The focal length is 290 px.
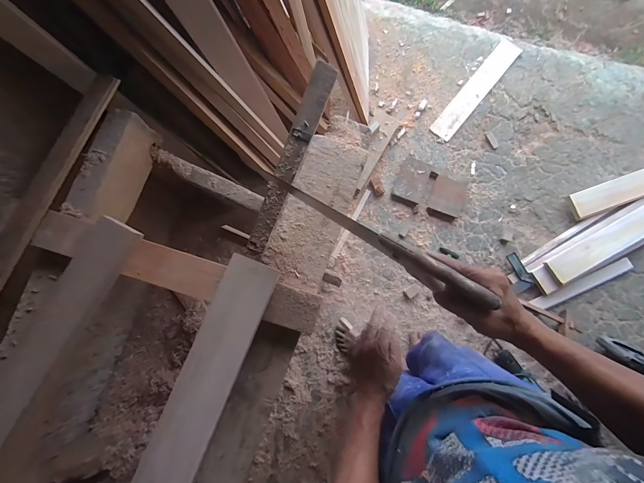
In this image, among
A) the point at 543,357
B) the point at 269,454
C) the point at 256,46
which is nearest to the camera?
the point at 543,357

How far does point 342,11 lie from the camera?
0.978 metres

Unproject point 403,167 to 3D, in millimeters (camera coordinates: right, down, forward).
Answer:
(379, -344, 1364)

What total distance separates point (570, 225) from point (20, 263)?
187.5 centimetres

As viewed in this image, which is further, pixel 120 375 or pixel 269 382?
pixel 120 375

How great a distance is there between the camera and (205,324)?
1.876 feet

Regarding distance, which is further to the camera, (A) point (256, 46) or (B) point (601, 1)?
(B) point (601, 1)

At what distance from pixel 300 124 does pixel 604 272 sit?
1458 millimetres

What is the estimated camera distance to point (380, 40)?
148.1 centimetres

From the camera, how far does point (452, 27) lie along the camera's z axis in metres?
1.482

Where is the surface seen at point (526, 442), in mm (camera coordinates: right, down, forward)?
(198, 194, 283)

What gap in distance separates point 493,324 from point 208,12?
32.07 inches

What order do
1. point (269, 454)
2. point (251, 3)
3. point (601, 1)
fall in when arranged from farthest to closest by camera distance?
point (601, 1) > point (269, 454) > point (251, 3)

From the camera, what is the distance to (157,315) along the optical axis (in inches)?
49.97

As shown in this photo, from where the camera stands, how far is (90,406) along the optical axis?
1.178 m

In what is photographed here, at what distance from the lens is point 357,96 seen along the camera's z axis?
1193mm

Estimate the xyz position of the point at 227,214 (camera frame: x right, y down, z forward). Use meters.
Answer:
(-0.435, -0.126, 1.352)

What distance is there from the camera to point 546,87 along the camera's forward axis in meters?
1.403

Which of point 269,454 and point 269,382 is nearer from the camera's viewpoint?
point 269,382

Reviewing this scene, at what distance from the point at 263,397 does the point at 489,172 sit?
4.417 ft

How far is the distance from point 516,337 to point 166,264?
60.9 cm

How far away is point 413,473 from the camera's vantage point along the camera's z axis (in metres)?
0.392
